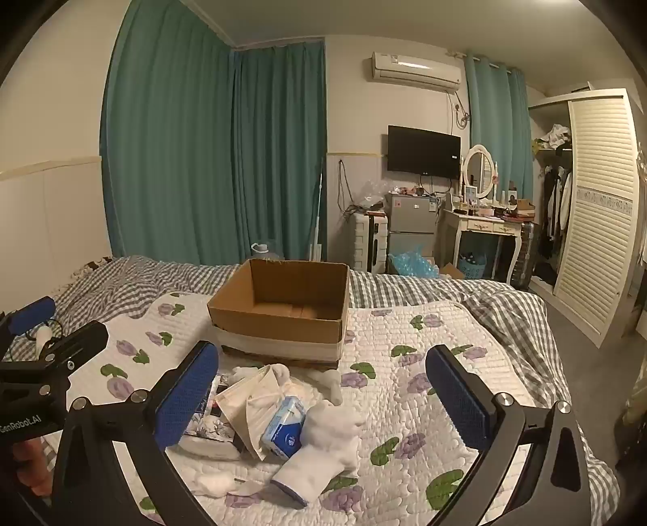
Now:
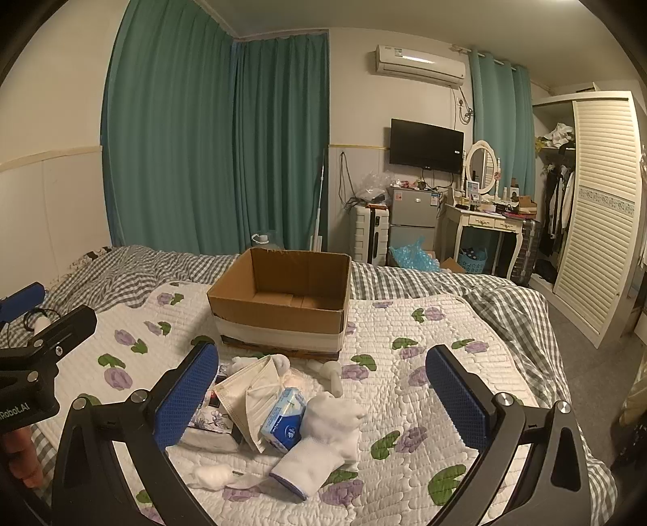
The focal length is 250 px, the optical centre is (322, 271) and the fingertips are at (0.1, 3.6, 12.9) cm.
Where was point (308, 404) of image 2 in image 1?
[308, 412]
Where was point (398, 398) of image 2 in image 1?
[397, 405]
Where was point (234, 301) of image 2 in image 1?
[234, 312]
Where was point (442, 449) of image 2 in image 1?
[440, 455]
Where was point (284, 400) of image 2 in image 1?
[284, 409]
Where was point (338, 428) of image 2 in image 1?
[338, 436]
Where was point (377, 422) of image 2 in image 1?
[376, 429]
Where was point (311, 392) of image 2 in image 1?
[311, 401]
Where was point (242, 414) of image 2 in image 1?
[243, 423]
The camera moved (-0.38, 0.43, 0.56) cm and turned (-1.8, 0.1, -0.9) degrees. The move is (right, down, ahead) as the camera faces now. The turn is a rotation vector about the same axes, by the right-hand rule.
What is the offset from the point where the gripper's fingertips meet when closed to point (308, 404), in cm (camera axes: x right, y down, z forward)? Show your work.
Match in image 1: (308, 412)
Lens distortion: too large to triangulate
Depth ≈ 27.6 cm
Right of the camera ≈ -1.7 cm
Down from the camera ≈ 16.2 cm
Offset = (right, down, depth) - fingertips = (-1.7, 16.2, 27.6) - (0.1, 3.6, 12.9) = (-1.8, 12.6, 14.7) cm
Is that point where the fingertips would close? no
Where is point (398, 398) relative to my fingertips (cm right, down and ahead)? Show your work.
Match in image 1: (397, 405)
Lens distortion: too large to triangulate
Depth ≈ 30.7 cm
Right of the camera ≈ 10.6 cm
Down from the camera ≈ 17.7 cm
Offset = (right, down, depth) - fingertips = (10.6, 17.7, 30.7) - (0.1, 3.6, 12.9) = (10.5, 14.1, 17.8) cm
Is that point where the fingertips would close? no
